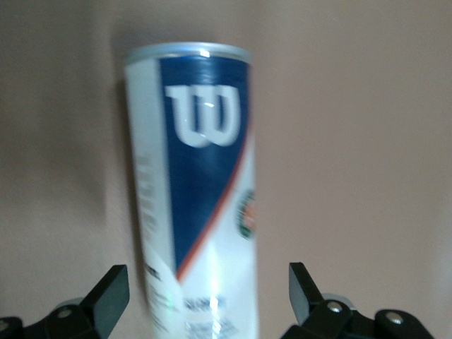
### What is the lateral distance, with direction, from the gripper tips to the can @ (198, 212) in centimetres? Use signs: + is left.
0.5

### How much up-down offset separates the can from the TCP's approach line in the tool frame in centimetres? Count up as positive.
3.8

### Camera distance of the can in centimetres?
15.1

